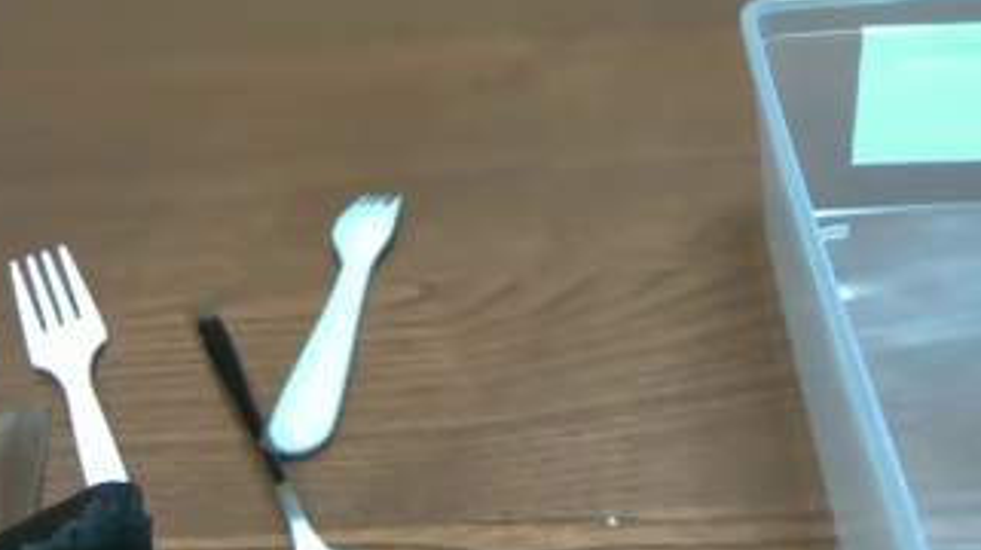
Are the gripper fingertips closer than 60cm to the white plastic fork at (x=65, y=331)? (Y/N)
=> Y
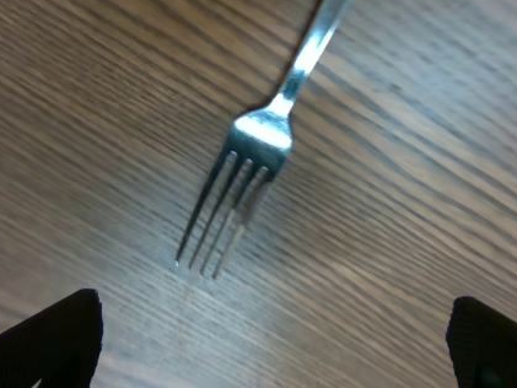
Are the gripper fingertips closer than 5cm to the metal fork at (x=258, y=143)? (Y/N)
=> N
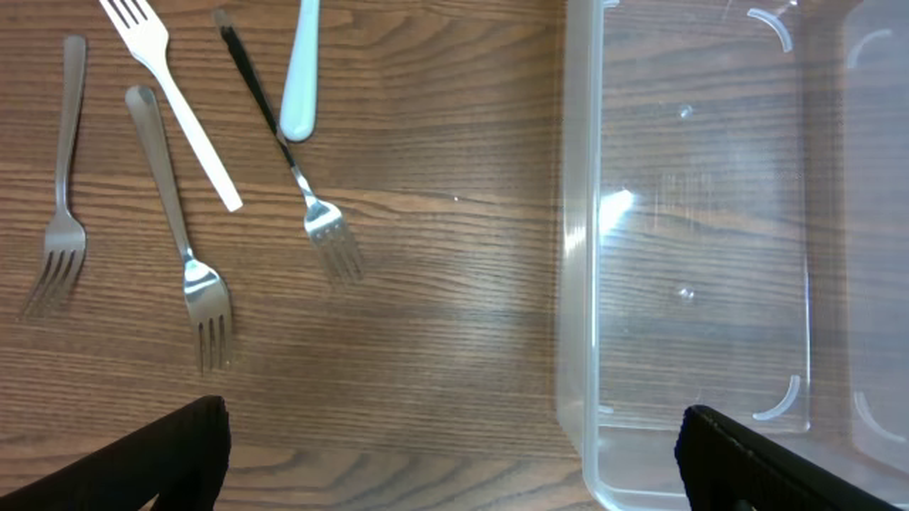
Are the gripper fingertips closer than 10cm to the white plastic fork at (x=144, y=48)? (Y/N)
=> N
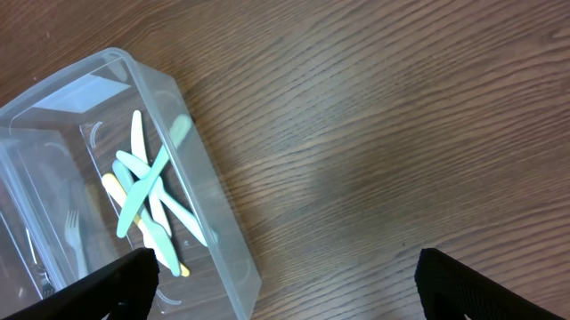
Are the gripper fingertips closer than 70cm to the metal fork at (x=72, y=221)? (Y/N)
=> Y
